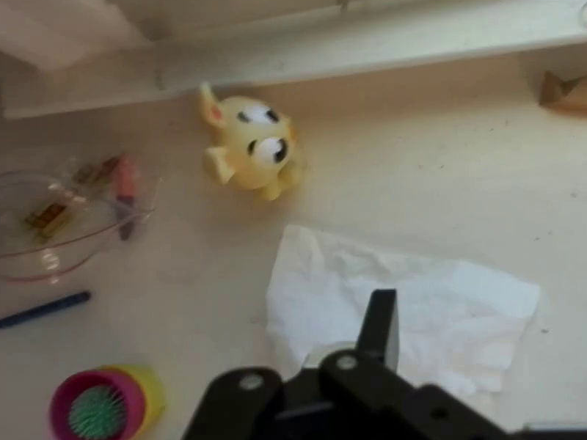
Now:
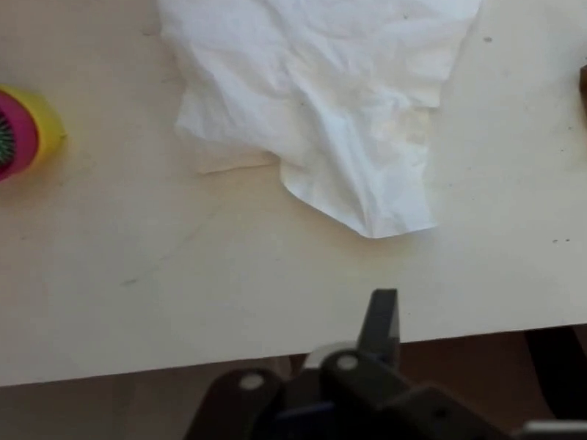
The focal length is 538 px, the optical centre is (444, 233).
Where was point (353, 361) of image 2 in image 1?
on the gripper
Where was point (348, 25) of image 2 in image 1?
[423, 321]
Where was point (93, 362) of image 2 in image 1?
out of view
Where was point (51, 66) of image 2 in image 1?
[168, 350]
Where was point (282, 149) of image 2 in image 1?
hidden
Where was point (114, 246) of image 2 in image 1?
out of view
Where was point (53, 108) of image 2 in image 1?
[161, 385]
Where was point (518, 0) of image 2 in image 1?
[570, 300]
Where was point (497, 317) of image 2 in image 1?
out of view
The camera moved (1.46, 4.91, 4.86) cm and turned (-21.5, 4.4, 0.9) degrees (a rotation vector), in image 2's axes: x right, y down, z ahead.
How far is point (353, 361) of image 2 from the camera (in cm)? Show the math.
In image 1: it moves with the camera, so can't triangulate
Estimated depth ≈ 11.5 cm
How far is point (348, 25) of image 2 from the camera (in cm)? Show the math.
In image 1: (423, 321)
Lens distortion: small
With the camera's turn undone = (423, 321) rotated by (21.5, -4.4, -0.9) degrees = (380, 117)
Parallax in y = 117 − 25 = 92 px
Pixels from centre = 117 − 233 = -116 px
Depth = (focal length × move down − pixels from centre × move ahead) ÷ parallax = (538 × 4.91 − (-116) × 4.86) ÷ 92 = (2641.58 − (-563.76)) ÷ 92 = 3205.34 ÷ 92 = 34.8 cm
